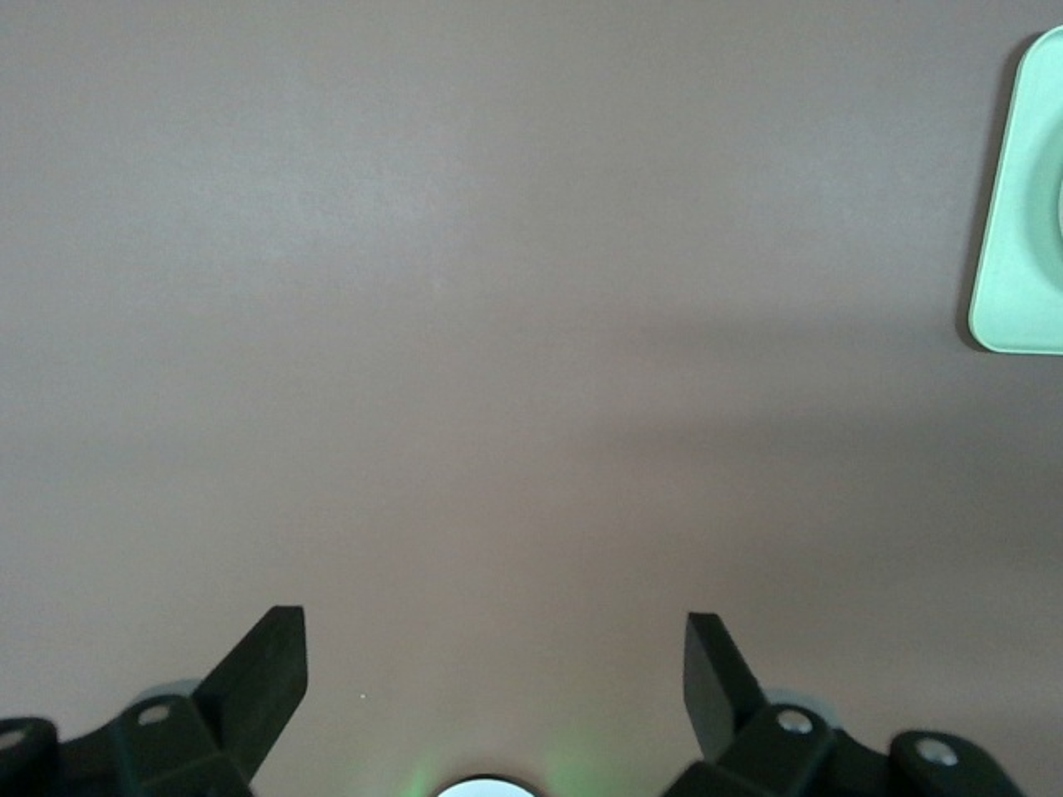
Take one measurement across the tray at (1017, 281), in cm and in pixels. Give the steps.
Real span ~ 23.3 cm
Edge pixels: (1014, 78), (1014, 354)
Span in the image = 354 - 78 = 276 px
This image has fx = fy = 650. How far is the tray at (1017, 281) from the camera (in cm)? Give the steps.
Distance = focal length * real span / span in the image = 650 * 23.3 / 276 = 54.9 cm
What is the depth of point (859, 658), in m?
0.65
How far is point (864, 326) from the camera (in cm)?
57.9
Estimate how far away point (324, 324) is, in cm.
58.1
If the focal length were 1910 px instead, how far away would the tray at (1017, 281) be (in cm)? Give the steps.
Distance = focal length * real span / span in the image = 1910 * 23.3 / 276 = 161.2 cm
